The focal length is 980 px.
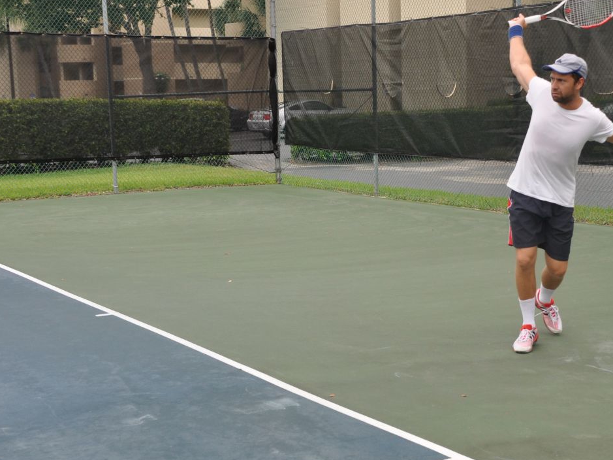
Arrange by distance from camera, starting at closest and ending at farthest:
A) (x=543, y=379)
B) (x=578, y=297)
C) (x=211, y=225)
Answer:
(x=543, y=379) < (x=578, y=297) < (x=211, y=225)

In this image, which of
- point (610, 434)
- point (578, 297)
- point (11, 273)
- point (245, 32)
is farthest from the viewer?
point (245, 32)

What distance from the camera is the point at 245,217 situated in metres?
11.6

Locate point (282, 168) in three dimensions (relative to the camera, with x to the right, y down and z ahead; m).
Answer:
(-0.38, -1.01, 16.44)

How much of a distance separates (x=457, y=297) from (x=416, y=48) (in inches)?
246

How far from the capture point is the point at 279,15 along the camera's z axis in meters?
34.2

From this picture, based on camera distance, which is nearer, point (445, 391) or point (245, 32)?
point (445, 391)

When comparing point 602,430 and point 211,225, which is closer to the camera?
point 602,430

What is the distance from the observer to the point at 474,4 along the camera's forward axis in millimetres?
25875

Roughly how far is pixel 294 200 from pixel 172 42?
317 cm

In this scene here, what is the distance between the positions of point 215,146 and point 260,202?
222cm

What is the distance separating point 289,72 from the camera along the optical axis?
15.1 m

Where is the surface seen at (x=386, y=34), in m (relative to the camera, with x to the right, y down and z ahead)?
(1.06, -2.57, 13.07)

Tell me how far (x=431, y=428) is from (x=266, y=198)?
9391 mm

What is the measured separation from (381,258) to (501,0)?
19017 millimetres

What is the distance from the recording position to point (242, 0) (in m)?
26.3

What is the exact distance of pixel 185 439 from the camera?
13.9 feet

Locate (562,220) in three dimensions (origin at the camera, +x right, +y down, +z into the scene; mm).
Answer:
(1483, -56, 5630)

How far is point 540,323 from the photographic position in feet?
20.5

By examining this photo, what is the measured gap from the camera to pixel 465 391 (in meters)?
4.83

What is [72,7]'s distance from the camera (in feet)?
68.7

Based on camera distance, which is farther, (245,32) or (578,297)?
(245,32)

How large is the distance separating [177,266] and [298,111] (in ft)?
22.3
